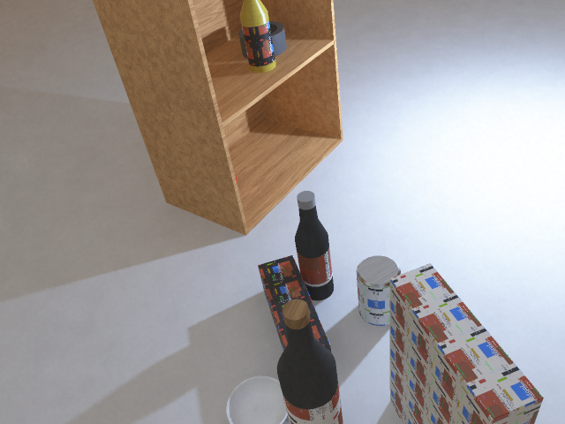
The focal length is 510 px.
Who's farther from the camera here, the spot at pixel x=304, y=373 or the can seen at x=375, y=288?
The can seen at x=375, y=288.
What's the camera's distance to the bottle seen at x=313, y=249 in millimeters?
Approx. 883 mm.
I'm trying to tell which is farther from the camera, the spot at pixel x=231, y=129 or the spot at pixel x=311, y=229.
The spot at pixel x=231, y=129.
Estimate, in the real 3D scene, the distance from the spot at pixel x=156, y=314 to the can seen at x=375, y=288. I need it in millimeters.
Approx. 437 mm.
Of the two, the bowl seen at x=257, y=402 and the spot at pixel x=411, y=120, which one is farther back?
The spot at pixel x=411, y=120.
